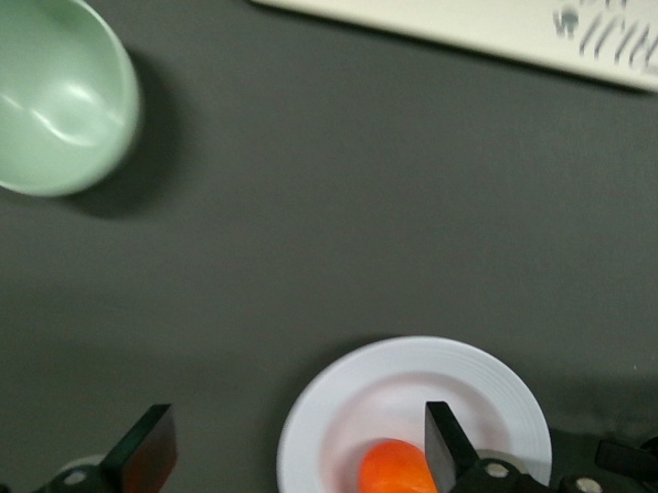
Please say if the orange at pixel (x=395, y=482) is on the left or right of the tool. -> The answer is right.
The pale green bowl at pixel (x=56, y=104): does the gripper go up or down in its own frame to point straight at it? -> Move up.
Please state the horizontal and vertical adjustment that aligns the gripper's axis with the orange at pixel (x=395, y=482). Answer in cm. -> Shift 5.9 centimeters right and 10.6 centimeters down.
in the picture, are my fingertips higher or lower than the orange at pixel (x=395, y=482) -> In the picture, the fingertips appear higher than the orange at pixel (x=395, y=482).
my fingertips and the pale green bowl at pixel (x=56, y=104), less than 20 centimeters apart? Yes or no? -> no
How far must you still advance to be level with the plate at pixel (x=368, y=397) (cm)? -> 18.4 centimeters more.
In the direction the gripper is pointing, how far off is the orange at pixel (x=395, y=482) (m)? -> 0.137 meters in the pointing direction.
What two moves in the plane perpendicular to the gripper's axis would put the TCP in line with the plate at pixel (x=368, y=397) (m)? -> It's 0.042 meters right and 0.060 meters down.
